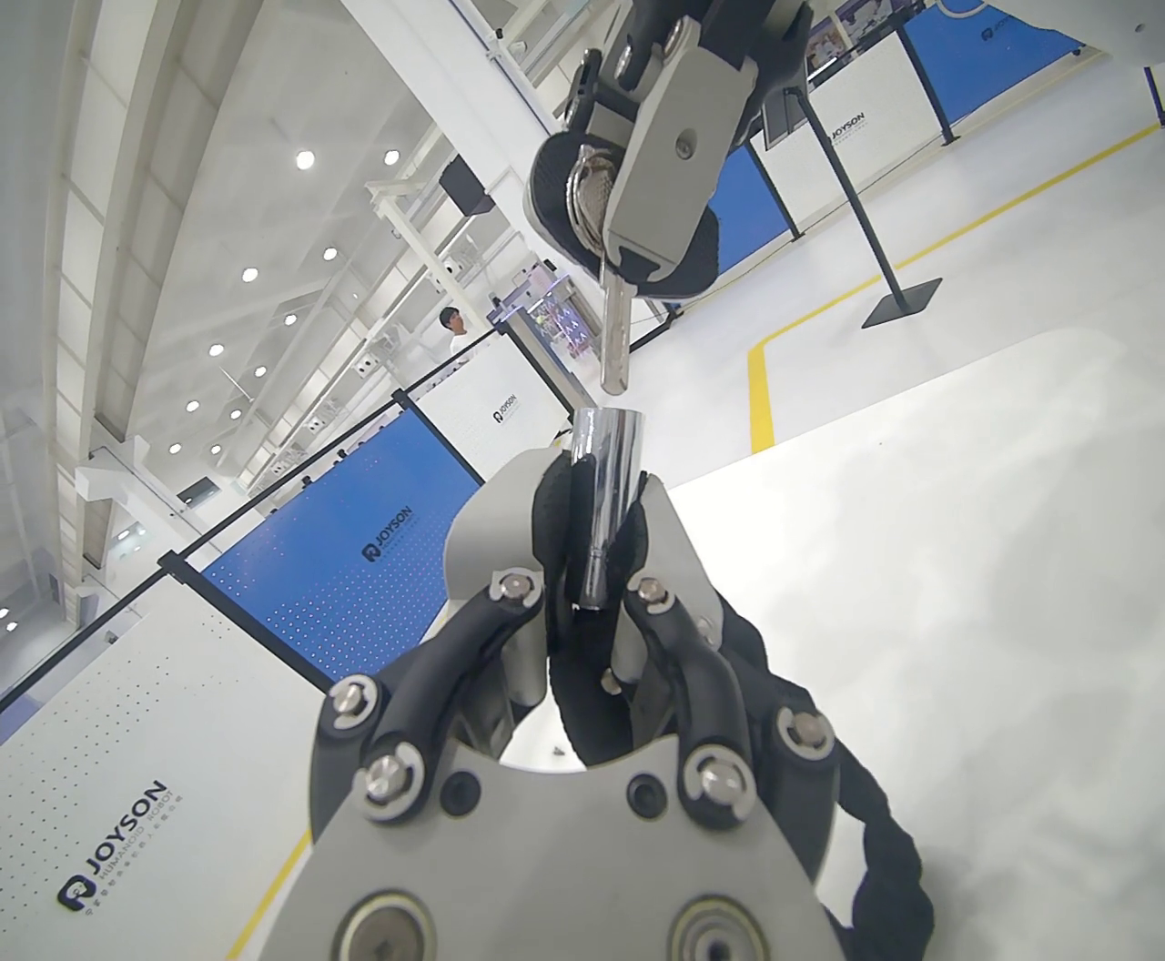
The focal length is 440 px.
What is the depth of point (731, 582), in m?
0.46
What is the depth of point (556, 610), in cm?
10.3
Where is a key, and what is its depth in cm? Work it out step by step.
Location: (615, 337)
Endpoints: (616, 395), (617, 275)
Size in pixels = √((617 - 616)² + (395 - 275)²) = 120 px
Real size ≈ 3.0 cm
Distance from the camera = focal length · real size / size in pixels = 440 · 3.0 / 120 = 11.0 cm
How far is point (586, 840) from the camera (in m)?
0.06
